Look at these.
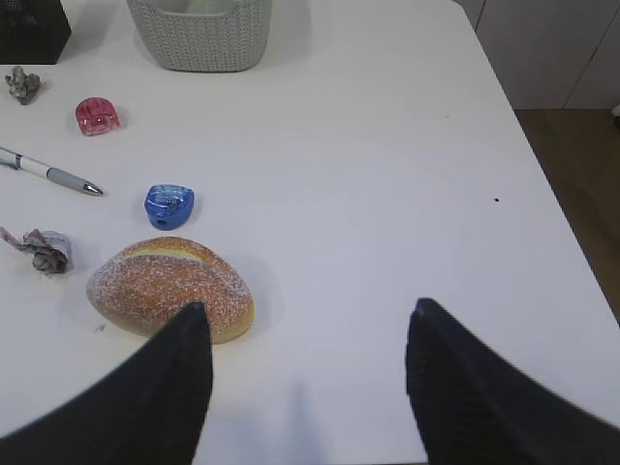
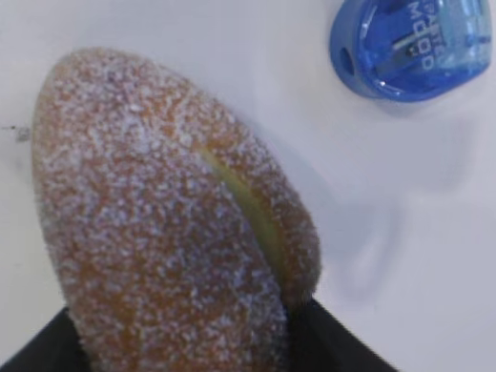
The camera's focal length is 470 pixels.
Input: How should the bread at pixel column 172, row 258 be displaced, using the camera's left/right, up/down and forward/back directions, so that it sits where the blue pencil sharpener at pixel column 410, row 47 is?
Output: Right 6.3 cm; up 5.3 cm; forward 4.1 cm
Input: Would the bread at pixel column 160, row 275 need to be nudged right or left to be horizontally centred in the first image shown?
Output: Right
